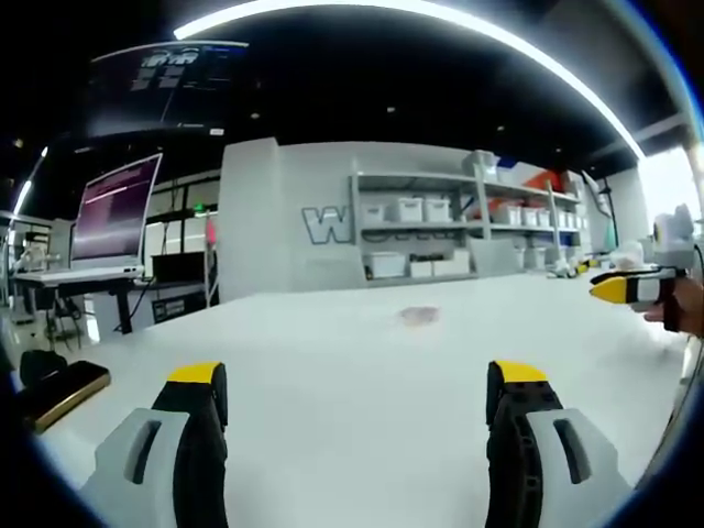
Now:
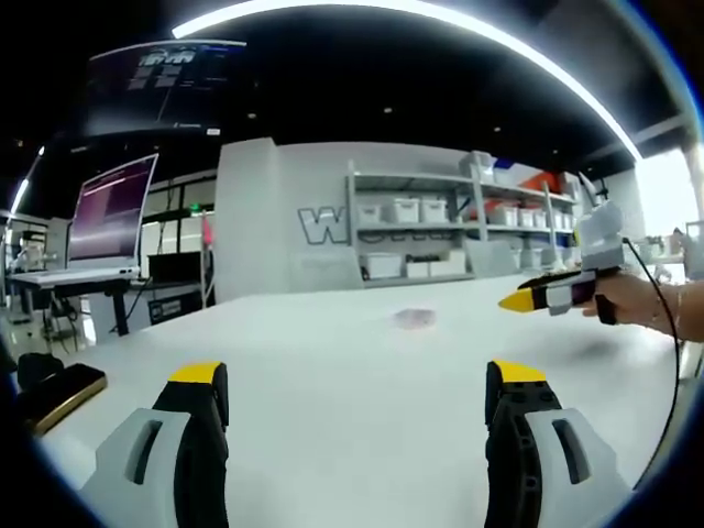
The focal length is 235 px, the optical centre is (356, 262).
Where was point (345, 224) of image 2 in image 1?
[349, 224]
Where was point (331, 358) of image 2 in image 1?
[335, 355]
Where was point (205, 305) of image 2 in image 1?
[208, 304]
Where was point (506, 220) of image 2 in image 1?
[510, 219]
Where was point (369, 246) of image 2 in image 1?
[373, 246]
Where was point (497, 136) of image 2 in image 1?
[501, 135]
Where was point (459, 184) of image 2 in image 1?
[462, 183]
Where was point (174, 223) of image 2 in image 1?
[178, 224]
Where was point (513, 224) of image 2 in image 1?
[516, 224]
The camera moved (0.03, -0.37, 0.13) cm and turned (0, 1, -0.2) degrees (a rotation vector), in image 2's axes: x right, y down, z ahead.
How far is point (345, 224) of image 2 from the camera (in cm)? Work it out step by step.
Match in image 1: (349, 224)
Lens distortion: small
With the camera's turn undone = (349, 224) rotated by (0, -1, 0.2) degrees = (345, 224)
Shift in x = 345 - 345 = 0 px, too small to triangulate
Estimated depth ~ 290.8 cm
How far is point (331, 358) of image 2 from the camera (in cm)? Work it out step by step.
Match in image 1: (335, 355)
Lens distortion: small
With the camera's turn undone = (335, 355) rotated by (0, -1, 0.2) degrees = (331, 355)
Shift in y = 355 - 358 = -3 px, too small to triangulate
Estimated depth ~ 29.9 cm
